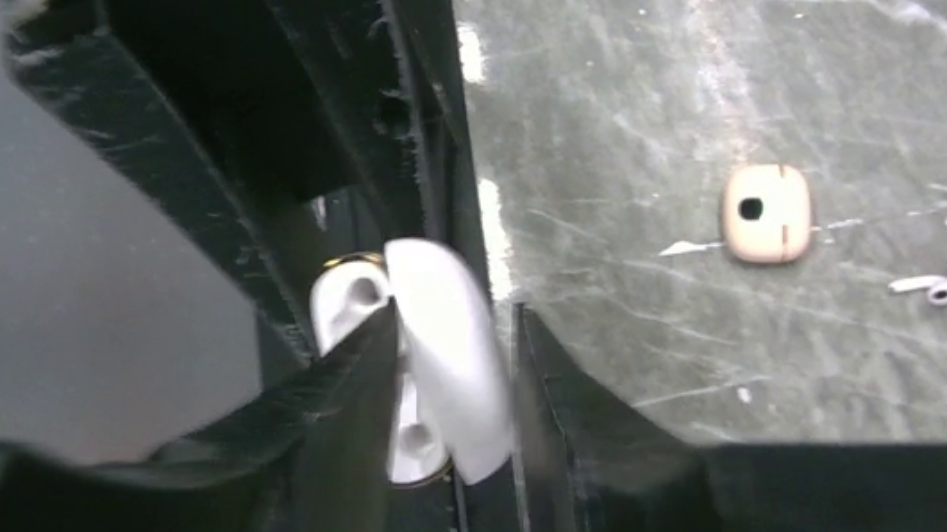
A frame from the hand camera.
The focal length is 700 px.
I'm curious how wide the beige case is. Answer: 4.5 cm
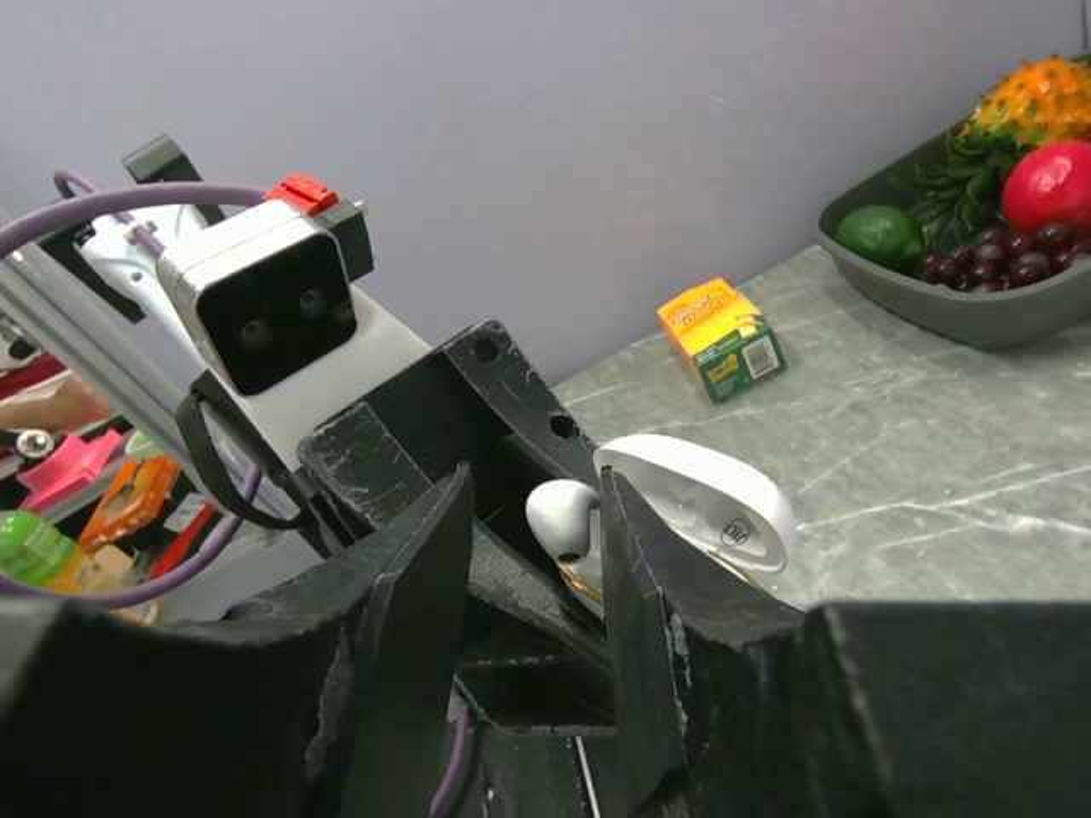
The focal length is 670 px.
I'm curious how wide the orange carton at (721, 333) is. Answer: 7.6 cm
